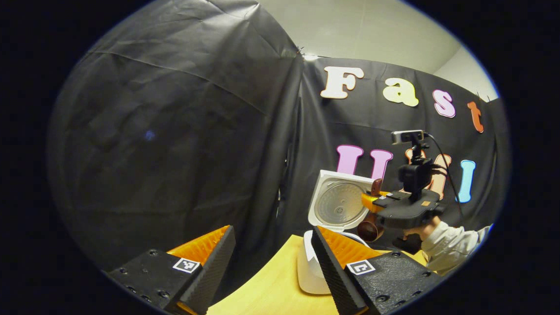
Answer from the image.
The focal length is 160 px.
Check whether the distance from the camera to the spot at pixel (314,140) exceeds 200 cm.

no

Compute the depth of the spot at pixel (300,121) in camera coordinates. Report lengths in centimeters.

87 cm

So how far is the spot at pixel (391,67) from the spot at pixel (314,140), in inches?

32 in

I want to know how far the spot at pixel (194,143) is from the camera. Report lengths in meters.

0.33 m

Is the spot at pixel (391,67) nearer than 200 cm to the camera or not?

yes

